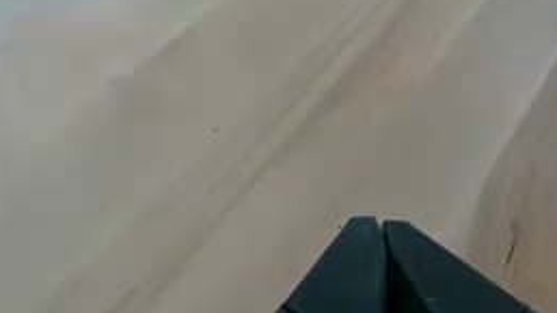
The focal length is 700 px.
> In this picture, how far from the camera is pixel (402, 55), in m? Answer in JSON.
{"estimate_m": 0.300}
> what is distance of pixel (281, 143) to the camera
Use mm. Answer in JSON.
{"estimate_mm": 263}
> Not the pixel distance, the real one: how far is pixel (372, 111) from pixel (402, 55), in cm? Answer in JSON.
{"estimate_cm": 3.7}
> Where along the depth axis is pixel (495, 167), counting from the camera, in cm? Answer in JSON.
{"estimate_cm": 26.6}
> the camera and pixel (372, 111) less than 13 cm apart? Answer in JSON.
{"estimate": false}
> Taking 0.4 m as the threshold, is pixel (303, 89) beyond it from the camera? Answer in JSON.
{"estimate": false}
